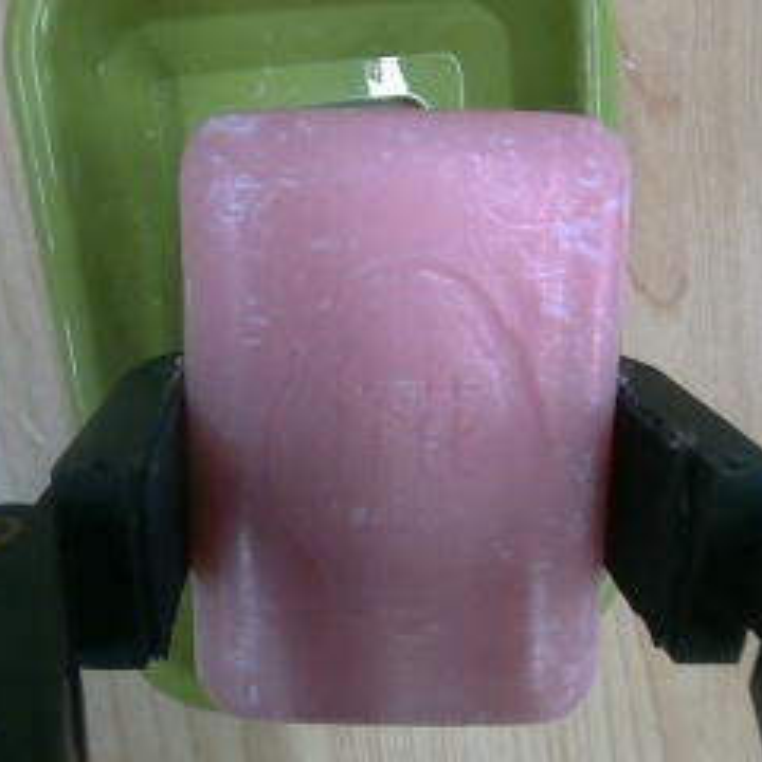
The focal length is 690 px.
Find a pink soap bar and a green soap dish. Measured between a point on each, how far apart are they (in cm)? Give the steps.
Pink soap bar: pixel (401, 236), depth ≈ 7.3 cm
Green soap dish: pixel (128, 71), depth ≈ 11.6 cm
Offset across the image ≈ 5.7 cm
Depth offset = 11.6 − 7.3 = 4.3 cm
Straight-line distance = √(offset across the image² + depth offset²) = √(5.7² + 4.3²) = 7.1 cm
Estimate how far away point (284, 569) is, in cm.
8.2
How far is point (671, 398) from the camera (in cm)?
8.6
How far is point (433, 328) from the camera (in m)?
0.07
